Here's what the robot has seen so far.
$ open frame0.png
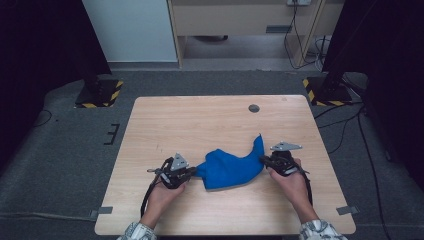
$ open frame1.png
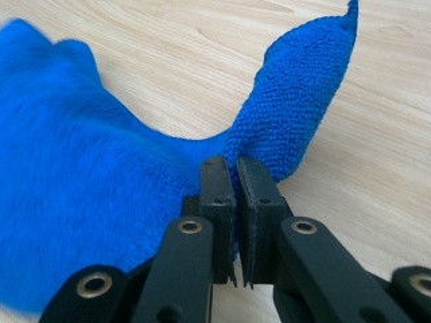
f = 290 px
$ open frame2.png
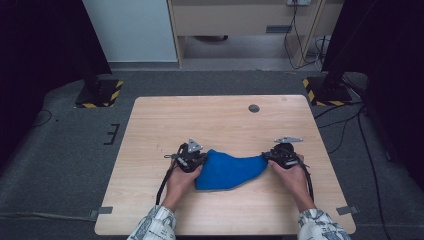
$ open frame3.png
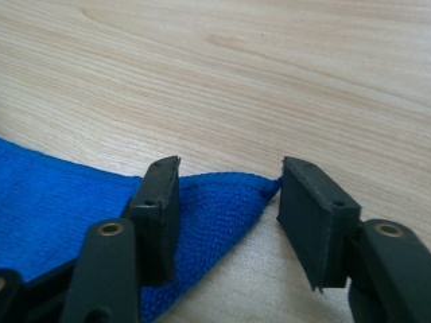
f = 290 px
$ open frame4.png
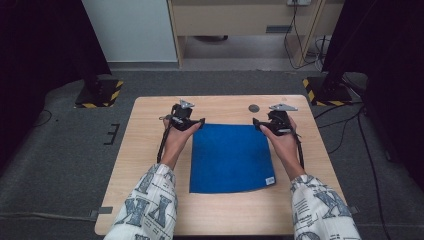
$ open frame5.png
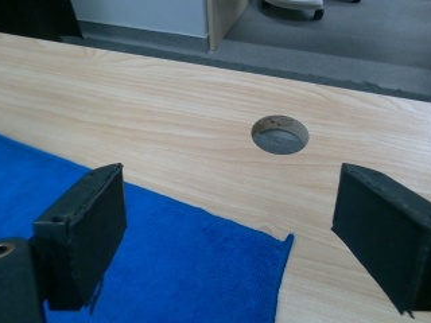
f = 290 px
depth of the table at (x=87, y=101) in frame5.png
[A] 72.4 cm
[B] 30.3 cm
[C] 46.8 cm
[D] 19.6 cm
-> B
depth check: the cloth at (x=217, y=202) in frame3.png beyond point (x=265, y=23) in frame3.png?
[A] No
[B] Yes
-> A
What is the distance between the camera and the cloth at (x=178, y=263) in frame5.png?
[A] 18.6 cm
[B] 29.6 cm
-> A
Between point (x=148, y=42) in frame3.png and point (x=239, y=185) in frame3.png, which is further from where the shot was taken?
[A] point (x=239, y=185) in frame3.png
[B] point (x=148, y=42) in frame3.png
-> B
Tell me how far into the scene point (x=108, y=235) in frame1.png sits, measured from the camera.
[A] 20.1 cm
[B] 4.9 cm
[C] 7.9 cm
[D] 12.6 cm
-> D
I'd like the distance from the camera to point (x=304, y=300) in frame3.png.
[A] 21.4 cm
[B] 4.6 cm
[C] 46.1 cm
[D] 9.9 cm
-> D
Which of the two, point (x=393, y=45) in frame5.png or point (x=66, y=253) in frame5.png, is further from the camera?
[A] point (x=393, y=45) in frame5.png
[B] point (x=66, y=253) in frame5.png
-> A
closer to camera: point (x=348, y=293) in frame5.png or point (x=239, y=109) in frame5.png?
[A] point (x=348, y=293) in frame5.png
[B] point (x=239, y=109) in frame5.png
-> A
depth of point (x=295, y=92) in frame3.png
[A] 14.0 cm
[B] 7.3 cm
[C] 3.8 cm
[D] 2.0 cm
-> A
